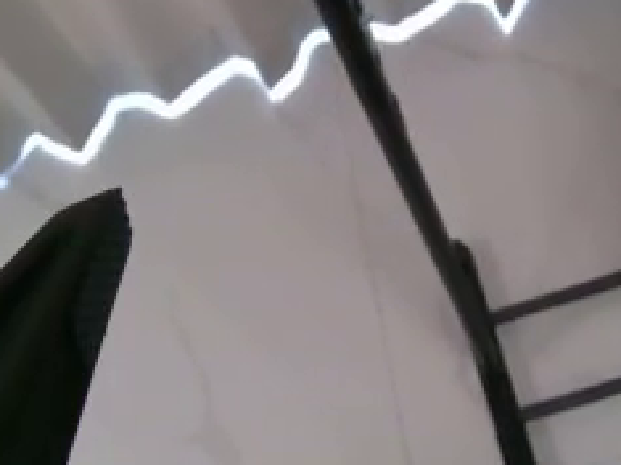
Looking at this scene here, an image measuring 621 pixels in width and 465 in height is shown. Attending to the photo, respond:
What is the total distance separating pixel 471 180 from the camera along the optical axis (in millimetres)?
1291

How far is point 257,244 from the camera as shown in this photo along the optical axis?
135.5 cm

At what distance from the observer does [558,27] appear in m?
1.395

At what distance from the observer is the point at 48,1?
1.410m

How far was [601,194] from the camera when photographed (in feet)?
3.956

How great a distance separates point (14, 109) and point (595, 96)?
99.6cm

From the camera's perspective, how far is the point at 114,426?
126.5 cm

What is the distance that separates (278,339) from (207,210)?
0.933 ft

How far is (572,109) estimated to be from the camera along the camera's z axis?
1301 mm

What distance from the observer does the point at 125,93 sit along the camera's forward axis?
1582 mm

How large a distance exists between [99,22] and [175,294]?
47.7cm

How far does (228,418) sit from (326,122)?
51.9 cm

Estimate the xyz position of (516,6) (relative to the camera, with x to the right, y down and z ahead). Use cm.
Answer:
(35.7, -38.9, 145.4)

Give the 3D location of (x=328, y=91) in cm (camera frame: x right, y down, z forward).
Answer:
(3.5, -24.2, 147.8)

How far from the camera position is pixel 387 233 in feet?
4.230

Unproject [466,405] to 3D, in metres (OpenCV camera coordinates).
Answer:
(0.205, 0.226, 1.106)
